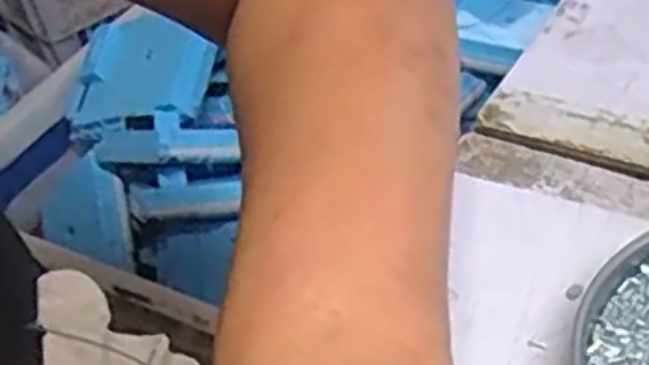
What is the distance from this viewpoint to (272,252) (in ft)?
0.75

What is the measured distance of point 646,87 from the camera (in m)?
0.41

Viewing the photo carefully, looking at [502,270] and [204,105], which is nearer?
[502,270]

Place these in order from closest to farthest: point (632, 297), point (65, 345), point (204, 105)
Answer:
point (632, 297)
point (65, 345)
point (204, 105)

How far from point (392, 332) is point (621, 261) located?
0.15 m

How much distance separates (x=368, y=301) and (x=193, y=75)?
717 millimetres

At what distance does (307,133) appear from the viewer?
259mm

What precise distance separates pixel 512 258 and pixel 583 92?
0.325ft

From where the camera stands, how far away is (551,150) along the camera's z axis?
0.40 m

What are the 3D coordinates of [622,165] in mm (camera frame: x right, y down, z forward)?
(126, -7, 381)

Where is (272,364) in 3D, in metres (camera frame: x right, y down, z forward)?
(-0.011, 0.040, 0.205)

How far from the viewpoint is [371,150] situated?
25.2cm

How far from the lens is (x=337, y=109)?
0.856ft

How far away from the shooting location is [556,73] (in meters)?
0.43

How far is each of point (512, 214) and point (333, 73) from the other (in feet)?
0.45

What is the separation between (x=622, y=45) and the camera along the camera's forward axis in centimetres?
44.4

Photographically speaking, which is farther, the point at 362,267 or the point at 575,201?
the point at 575,201

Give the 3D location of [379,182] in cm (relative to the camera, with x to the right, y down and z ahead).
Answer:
(1.5, 0.0, 24.7)

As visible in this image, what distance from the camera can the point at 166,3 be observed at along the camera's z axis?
0.34 metres

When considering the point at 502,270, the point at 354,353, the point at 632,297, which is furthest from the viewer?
the point at 502,270

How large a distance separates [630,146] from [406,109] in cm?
15.8

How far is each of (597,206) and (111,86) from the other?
2.115 ft

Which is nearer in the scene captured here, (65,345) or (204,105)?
(65,345)
